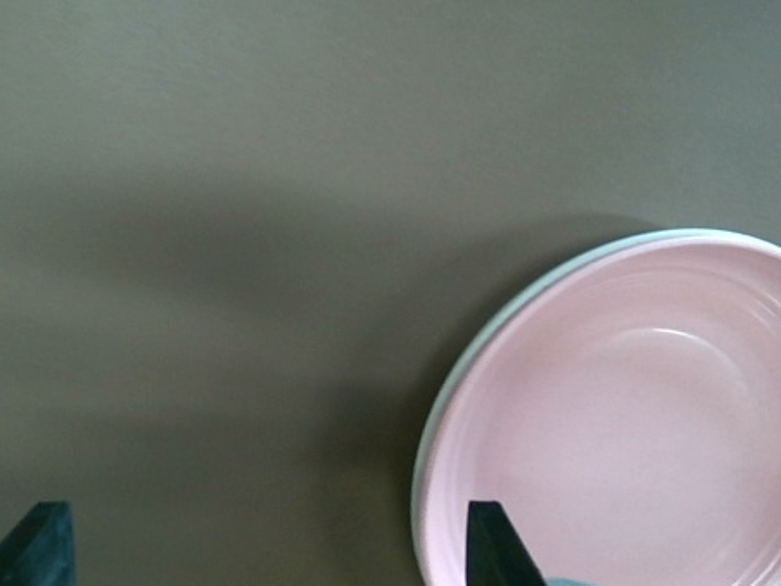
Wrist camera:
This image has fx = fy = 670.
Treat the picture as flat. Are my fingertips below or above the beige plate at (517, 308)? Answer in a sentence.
In the picture, the fingertips are below the beige plate at (517, 308).
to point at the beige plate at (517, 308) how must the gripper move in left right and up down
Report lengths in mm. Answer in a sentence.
Correction is 84mm to the right and 39mm up.
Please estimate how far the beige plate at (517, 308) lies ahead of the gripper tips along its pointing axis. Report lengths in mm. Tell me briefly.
Roughly 81mm ahead of the tips.
